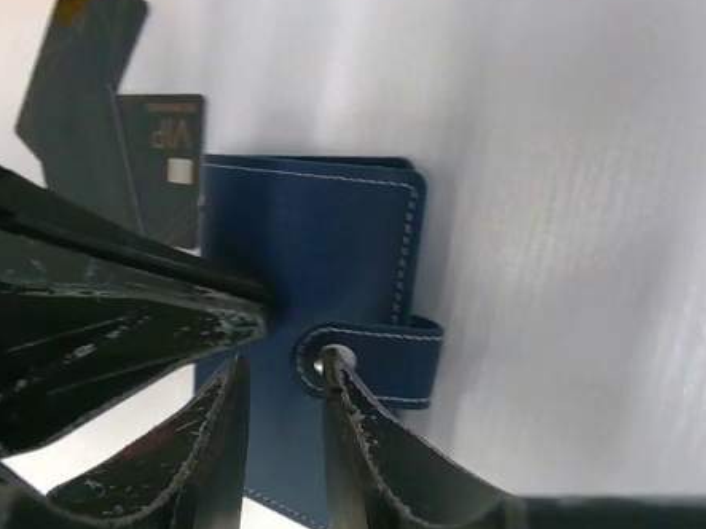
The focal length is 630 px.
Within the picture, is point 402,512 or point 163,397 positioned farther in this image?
point 163,397

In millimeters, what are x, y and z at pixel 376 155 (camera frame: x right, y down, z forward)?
(6, -31, 178)

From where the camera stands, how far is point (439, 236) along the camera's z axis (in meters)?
0.171

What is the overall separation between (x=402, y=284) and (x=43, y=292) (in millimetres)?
87

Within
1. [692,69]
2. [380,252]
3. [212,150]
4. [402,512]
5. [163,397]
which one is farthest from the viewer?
[163,397]

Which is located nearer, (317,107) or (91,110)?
(317,107)

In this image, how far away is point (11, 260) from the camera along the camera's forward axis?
5.08 inches

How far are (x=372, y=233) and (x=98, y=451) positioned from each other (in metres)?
0.172

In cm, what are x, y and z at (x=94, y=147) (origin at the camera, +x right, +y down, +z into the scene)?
(-10.3, -4.7, 24.2)

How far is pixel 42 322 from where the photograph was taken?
0.481 feet

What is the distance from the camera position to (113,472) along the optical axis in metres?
0.078

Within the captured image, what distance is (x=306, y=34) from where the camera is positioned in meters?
0.187

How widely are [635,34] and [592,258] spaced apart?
0.165ft

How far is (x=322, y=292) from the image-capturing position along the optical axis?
0.175 metres

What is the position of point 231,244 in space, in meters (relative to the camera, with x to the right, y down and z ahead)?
(-0.038, -0.006, 0.191)

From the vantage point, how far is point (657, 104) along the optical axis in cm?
14.2

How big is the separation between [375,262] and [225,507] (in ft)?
0.276

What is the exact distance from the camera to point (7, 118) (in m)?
0.273

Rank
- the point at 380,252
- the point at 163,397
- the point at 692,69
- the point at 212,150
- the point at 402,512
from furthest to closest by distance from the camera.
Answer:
the point at 163,397
the point at 212,150
the point at 380,252
the point at 692,69
the point at 402,512

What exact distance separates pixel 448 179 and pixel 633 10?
0.181ft

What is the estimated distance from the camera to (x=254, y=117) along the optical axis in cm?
20.0

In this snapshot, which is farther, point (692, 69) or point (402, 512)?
point (692, 69)

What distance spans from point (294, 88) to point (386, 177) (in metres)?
0.050
